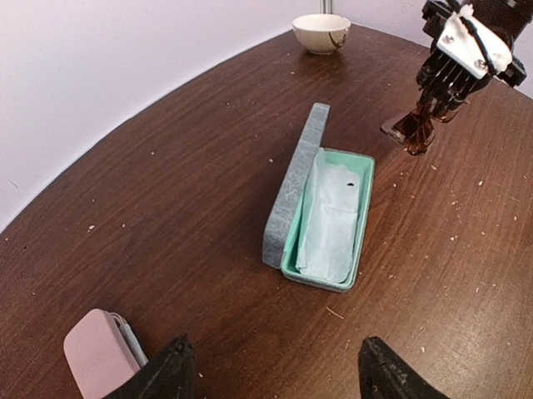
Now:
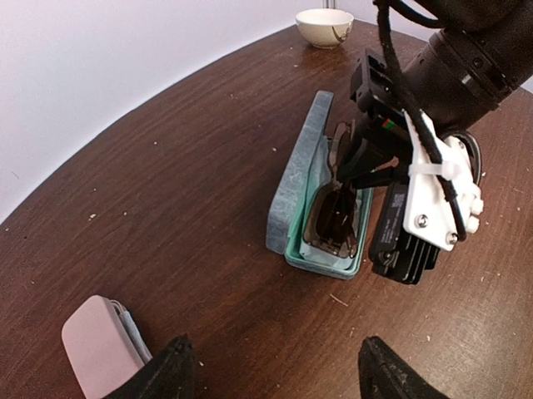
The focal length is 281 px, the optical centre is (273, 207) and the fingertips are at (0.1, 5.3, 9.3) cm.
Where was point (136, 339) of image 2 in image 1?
[136, 351]
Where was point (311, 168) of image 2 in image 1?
[307, 183]
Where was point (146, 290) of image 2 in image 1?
[145, 302]
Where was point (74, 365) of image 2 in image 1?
[76, 375]
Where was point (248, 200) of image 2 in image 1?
[245, 213]
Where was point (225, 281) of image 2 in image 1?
[223, 294]
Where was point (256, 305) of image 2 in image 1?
[254, 318]
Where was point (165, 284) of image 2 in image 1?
[164, 297]
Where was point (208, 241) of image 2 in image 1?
[206, 254]
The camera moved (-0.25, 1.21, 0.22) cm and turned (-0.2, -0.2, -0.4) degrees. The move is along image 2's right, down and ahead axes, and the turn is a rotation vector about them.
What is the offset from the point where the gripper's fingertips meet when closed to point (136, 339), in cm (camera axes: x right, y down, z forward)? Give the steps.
In image 1: (136, 351)
Lens distortion: too large to triangulate
Estimated depth ≈ 20.3 cm
Right of the camera ≈ -11.8 cm
Down from the camera ≈ 11.3 cm
From the fingertips = (right, down, depth) - fingertips = (-11.8, 11.3, 20.3) - (0.1, 5.3, 9.3) = (-11.9, 6.0, 11.0) cm
Between the fingers? no
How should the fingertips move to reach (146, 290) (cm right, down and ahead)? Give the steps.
In image 1: (145, 302)
Lens distortion: too large to triangulate
Estimated depth ≈ 25.1 cm
Right of the camera ≈ -12.7 cm
Down from the camera ≈ 8.2 cm
From the fingertips = (right, down, depth) - fingertips = (-12.7, 8.2, 25.1) - (0.1, 5.3, 9.3) = (-12.8, 2.9, 15.8) cm
Between the fingers? no
